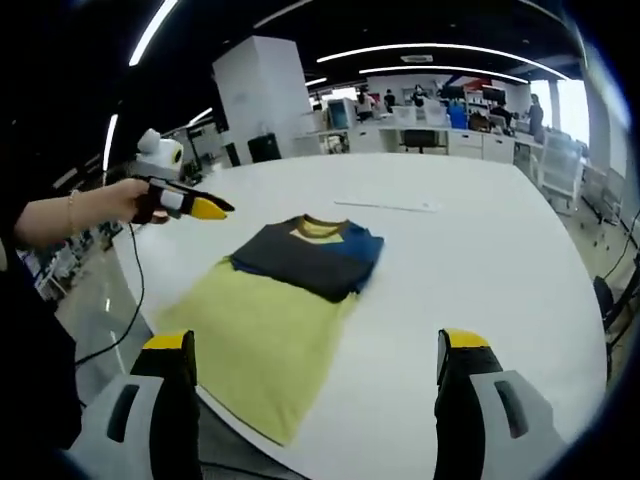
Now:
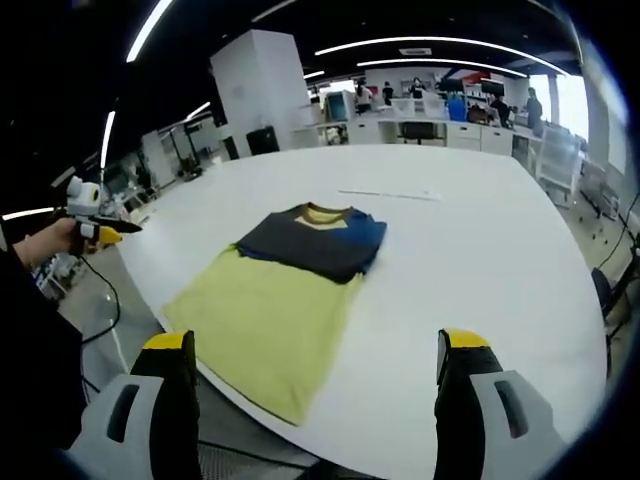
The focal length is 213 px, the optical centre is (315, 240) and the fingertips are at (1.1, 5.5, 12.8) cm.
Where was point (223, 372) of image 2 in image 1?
[213, 388]
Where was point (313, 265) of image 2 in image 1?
[306, 281]
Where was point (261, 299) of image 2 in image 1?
[252, 316]
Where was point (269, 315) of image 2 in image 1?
[260, 332]
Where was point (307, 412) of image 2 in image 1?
[295, 431]
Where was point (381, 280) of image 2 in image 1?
[376, 296]
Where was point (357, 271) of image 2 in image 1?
[351, 290]
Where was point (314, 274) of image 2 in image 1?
[307, 291]
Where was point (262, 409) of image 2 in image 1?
[250, 427]
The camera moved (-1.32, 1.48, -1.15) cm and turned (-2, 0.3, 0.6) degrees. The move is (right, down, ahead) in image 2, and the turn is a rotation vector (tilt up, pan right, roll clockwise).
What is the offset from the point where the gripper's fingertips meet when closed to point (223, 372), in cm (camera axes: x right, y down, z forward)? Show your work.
Match in image 1: (213, 388)
Lens distortion: too large to triangulate
Depth ≈ 24.1 cm
Right of the camera ≈ -13.3 cm
Down from the camera ≈ 19.0 cm
Offset = (right, down, depth) - fingertips = (-13.3, 19.0, 24.1) - (1.1, 5.5, 12.8) = (-14.4, 13.5, 11.3) cm
Between the fingers? no
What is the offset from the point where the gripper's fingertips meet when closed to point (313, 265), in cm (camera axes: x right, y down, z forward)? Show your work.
Match in image 1: (306, 281)
Lens distortion: small
Corrected for the turn = (306, 281) rotated by (2, -0.3, -0.6) degrees = (305, 273)
Parallax in x = 305 - 313 = -8 px, too small to triangulate
Depth ≈ 37.8 cm
Right of the camera = (x - centre x) × depth / focal length = (313 - 315) × 37.8 / 213 = -0.4 cm
Down from the camera = (y - centre y) × depth / focal length = (265 - 240) × 37.8 / 213 = 4.4 cm
Offset = (right, down, depth) - fingertips = (-0.4, 4.4, 37.8) - (1.1, 5.5, 12.8) = (-1.5, -1.1, 25.0) cm
Between the fingers? no
